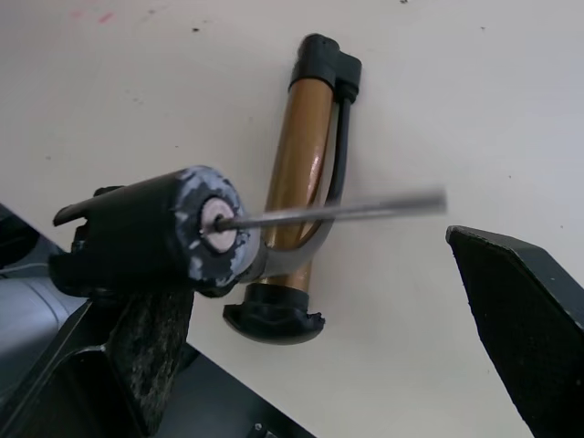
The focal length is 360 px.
The spot at [549, 418] is how far from the camera? No need to be exact.
6 centimeters
Judge whether the spot at [206, 224] lies more than 10 centimeters away from the camera. Return a boolean.
false
How far away does the spot at [52, 357] sit from the point where this was shot? No need to be exact.
6 centimeters
Is the spot at [209, 217] at less than 4 centimeters from the camera? Return a boolean.
false
Work out how far the spot at [206, 224] is from the spot at [549, 418]. No need to be exact.
7 centimeters
Report the depth value at the spot at [78, 337]. No need to be exact.
6 centimeters
How far is the spot at [116, 340] from where the picture was taken? No need to be exact.
6 centimeters
What's the z-distance of the spot at [148, 332] from the camera? No need to be exact.
7 centimeters
